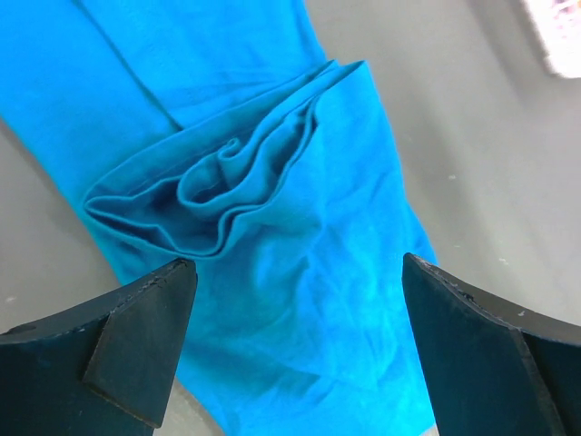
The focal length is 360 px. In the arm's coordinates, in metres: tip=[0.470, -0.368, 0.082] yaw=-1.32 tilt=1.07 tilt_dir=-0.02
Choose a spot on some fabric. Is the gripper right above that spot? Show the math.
Fabric: at (198, 131)
Where the gripper would land: (279, 264)
Error right in the image ≈ -0.038 m
Error up in the image ≈ 0.062 m
Image right, in the arm's axes = (cos(yaw), sin(yaw)) = (cos(-1.32), sin(-1.32)) = (0.248, -0.969)
Image up, in the arm's axes = (-sin(yaw), cos(yaw)) = (0.969, 0.248)
Move = error right · image right + error up · image up = -0.038 · (0.248, -0.969) + 0.062 · (0.969, 0.248) = (0.051, 0.052) m
Goal = tip + move = (0.470, -0.368) + (0.051, 0.052) = (0.521, -0.316) m
Distance to move = √(0.051² + 0.052²) = 0.073 m
Lined up (within 0.02 m)? 0.073 ≥ 0.02, so no
